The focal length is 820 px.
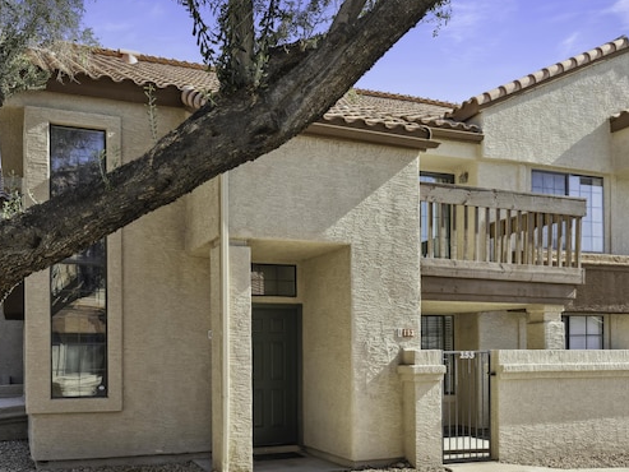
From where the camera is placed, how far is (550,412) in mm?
12002

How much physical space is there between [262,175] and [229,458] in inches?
140

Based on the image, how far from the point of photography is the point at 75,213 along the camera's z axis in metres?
4.66

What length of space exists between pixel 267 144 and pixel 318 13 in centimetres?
173

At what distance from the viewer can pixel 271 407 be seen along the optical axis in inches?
488

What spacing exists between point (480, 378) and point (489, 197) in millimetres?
3084

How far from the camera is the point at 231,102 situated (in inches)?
193

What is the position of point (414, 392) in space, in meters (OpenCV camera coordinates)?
(1.32, 2.08, 10.95)

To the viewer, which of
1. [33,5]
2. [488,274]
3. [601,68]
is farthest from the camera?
[601,68]

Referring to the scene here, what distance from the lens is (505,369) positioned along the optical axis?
1166cm

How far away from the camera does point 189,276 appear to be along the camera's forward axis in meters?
11.6

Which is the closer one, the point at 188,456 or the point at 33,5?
the point at 33,5

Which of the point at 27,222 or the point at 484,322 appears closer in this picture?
the point at 27,222

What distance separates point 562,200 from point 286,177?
4.86 meters

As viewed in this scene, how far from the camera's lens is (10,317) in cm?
1523

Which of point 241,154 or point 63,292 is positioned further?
point 63,292

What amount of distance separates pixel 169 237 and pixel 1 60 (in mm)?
5044

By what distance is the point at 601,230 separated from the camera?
641 inches

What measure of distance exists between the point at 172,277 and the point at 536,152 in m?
7.81

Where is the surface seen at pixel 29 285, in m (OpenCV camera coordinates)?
(-3.74, 0.65, 10.66)

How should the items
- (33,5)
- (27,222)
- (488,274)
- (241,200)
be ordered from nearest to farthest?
(27,222) < (33,5) < (241,200) < (488,274)

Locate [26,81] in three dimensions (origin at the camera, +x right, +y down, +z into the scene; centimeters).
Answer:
(-269, -145, 757)

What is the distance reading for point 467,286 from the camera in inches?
487
